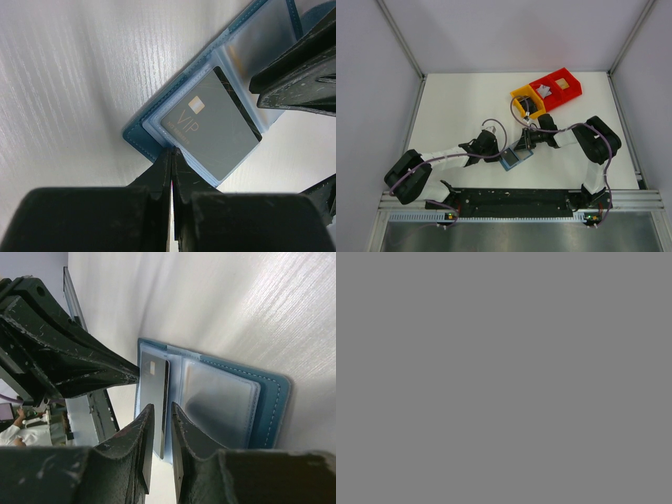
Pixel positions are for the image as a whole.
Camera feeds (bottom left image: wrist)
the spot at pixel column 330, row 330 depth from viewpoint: 76 mm
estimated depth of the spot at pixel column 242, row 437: 111 mm
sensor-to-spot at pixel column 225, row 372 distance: 117 mm
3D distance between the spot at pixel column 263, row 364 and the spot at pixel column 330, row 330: 30 mm
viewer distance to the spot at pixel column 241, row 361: 111 mm
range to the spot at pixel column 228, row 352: 117 mm
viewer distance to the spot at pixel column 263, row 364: 101 mm
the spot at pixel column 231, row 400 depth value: 114 mm
